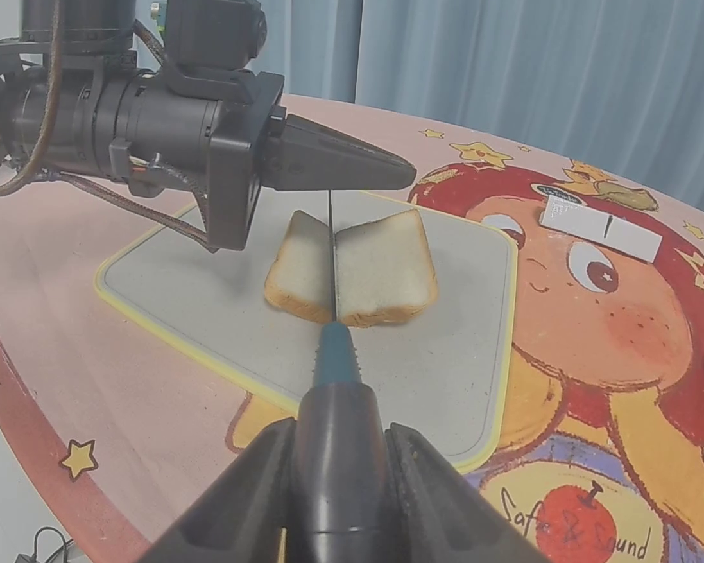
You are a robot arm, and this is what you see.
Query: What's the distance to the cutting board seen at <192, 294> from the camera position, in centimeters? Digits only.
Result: 18.9
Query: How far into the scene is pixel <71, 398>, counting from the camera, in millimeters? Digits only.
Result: 133
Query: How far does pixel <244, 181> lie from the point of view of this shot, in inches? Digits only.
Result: 4.4
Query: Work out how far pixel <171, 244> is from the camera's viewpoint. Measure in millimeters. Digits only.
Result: 220
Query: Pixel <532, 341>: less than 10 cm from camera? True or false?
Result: False.
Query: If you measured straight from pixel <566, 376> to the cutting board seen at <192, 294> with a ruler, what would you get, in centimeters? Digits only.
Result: 22.4
